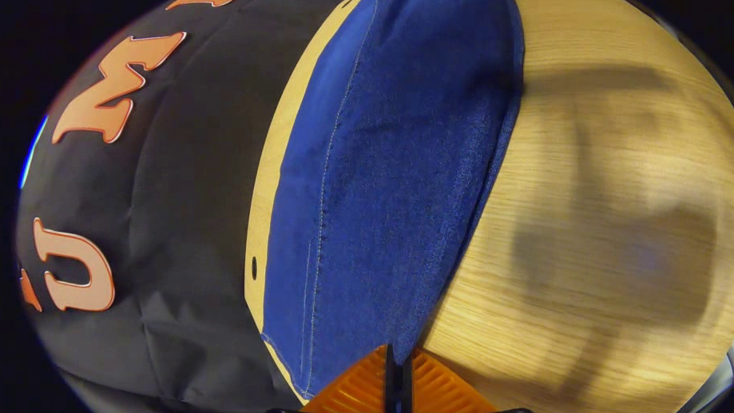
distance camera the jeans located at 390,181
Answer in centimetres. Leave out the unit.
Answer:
15.3
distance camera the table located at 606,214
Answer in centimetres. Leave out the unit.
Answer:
6.2
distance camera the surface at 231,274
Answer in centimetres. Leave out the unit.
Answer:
52.9
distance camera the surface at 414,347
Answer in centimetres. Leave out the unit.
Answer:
11.6
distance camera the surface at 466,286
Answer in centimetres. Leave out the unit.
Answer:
10.7
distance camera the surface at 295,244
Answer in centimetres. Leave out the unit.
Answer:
25.8
